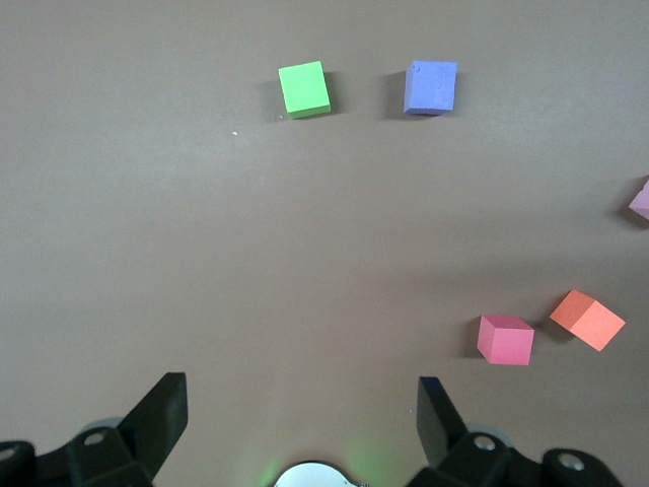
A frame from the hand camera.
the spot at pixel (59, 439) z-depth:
71.9 centimeters.
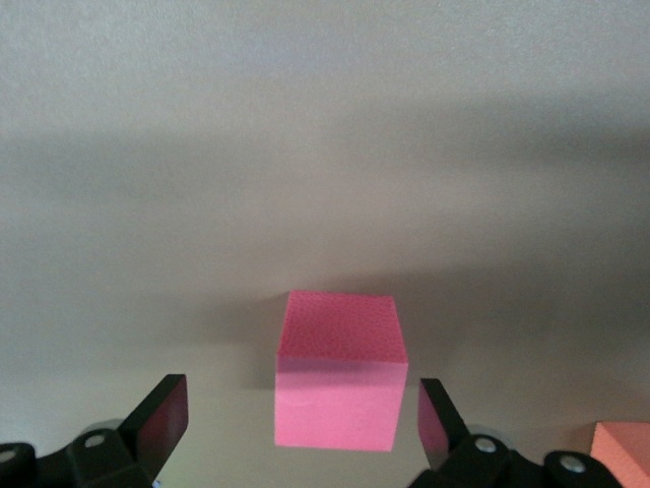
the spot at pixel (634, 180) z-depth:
19.9 centimeters.
